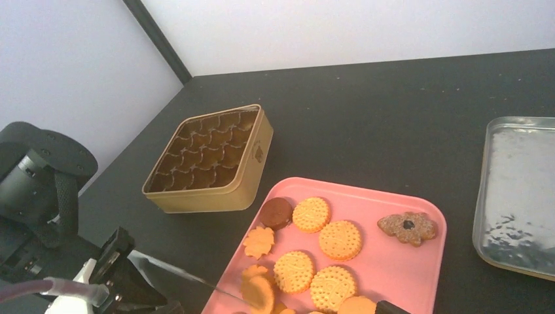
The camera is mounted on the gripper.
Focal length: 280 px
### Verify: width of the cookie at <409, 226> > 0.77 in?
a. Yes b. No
a.

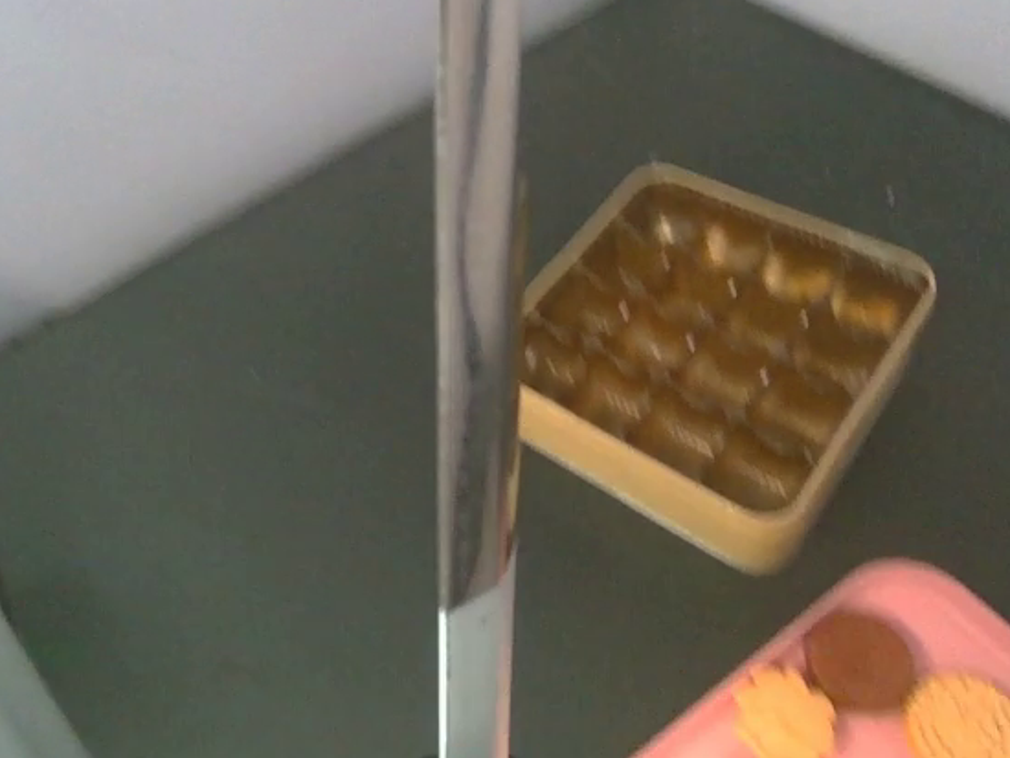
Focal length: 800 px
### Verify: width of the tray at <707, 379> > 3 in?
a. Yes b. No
a.

